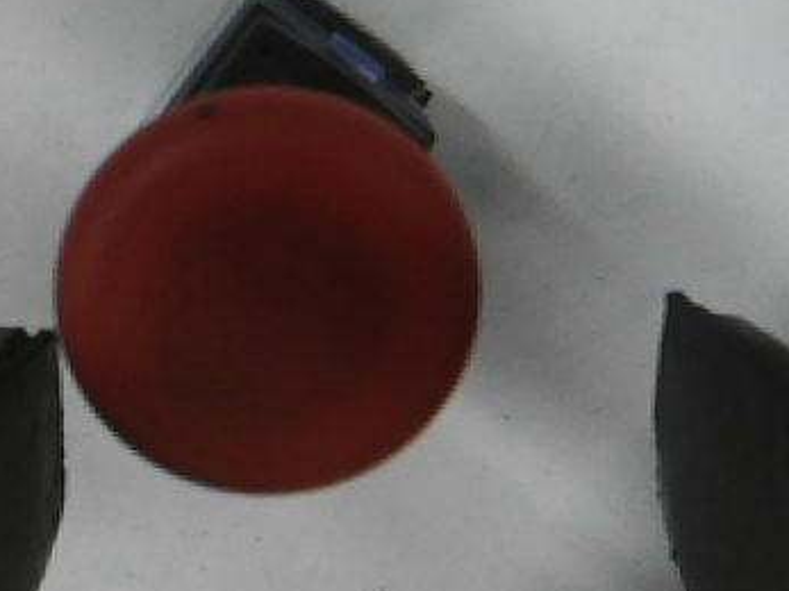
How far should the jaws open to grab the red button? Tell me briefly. About 1.5 inches, judging by the image.
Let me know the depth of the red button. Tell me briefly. 3.9 inches, roughly.
